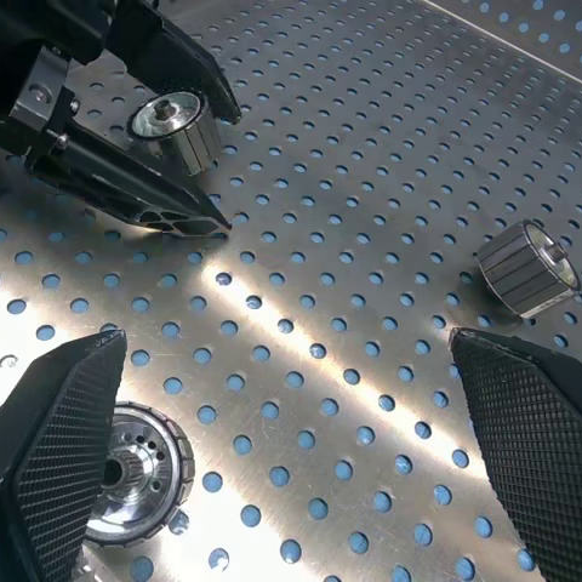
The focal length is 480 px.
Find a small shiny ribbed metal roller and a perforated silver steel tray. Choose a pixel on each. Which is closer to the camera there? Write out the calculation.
Small shiny ribbed metal roller: pixel (526, 267), depth ~ 19.7 cm
Perforated silver steel tray: pixel (398, 136), depth ~ 27.4 cm
Depths: 19.7 < 27.4
Closer: small shiny ribbed metal roller
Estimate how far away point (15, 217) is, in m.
0.195
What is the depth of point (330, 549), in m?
0.151
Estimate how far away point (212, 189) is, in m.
0.223
